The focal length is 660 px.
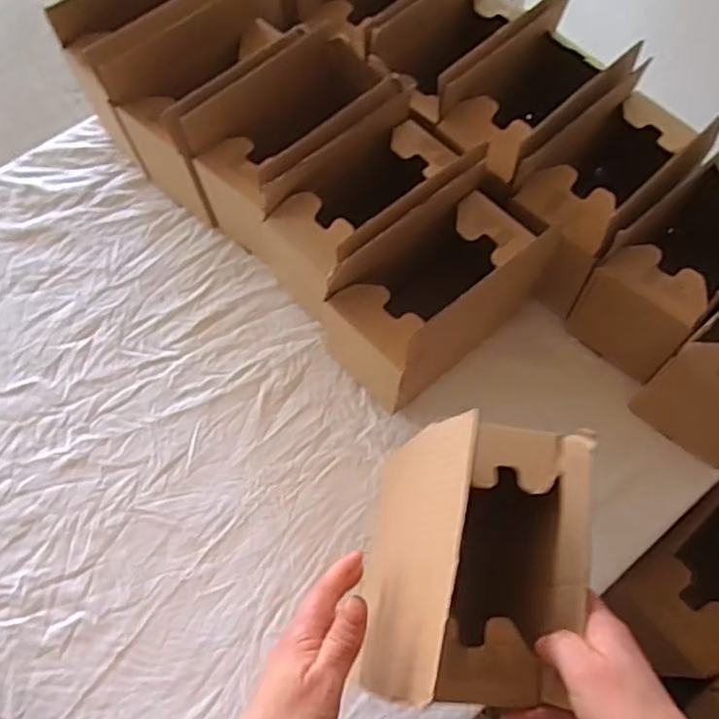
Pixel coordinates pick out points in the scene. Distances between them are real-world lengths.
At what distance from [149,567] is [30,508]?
0.140m

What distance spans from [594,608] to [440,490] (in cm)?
12.1

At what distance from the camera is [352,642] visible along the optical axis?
405 mm

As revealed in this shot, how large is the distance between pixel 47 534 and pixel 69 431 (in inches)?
4.23

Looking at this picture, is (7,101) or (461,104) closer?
(461,104)

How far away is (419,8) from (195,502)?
22.31 inches

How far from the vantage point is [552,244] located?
616 mm

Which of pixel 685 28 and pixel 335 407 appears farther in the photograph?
pixel 685 28

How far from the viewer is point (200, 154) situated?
677 millimetres

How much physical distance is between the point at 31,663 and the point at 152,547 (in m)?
0.146

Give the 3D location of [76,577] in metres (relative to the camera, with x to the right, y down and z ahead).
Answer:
(-0.278, 0.213, 0.646)

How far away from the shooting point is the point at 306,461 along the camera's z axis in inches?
27.09

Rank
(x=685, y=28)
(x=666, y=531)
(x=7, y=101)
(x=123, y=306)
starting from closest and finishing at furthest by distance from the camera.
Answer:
(x=666, y=531) < (x=123, y=306) < (x=685, y=28) < (x=7, y=101)

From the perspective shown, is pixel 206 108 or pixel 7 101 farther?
pixel 7 101

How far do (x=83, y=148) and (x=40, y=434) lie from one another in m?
0.375

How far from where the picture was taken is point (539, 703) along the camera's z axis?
43.7 centimetres

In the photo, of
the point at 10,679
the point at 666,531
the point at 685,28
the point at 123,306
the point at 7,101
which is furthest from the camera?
the point at 7,101

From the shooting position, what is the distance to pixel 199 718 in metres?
0.596

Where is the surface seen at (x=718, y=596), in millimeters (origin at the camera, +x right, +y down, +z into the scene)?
(410, 271, 753)

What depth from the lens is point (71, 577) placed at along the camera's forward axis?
0.646m

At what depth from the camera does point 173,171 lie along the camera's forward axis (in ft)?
2.626

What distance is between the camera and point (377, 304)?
1.992ft

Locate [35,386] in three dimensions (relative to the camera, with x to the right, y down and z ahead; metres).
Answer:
(-0.356, 0.030, 0.724)
